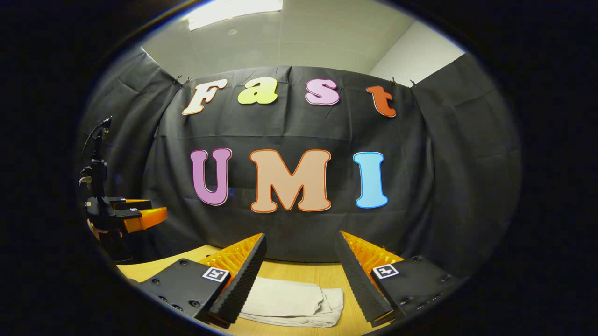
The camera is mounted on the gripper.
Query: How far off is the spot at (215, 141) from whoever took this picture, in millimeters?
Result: 665 mm
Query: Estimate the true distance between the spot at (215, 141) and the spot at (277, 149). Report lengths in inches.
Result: 13.3 in
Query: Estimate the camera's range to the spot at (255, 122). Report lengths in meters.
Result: 0.674 m
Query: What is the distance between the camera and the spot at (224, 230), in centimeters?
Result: 64.4 cm
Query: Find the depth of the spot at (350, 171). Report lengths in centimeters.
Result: 65.4 cm
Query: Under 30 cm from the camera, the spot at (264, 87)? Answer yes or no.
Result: No
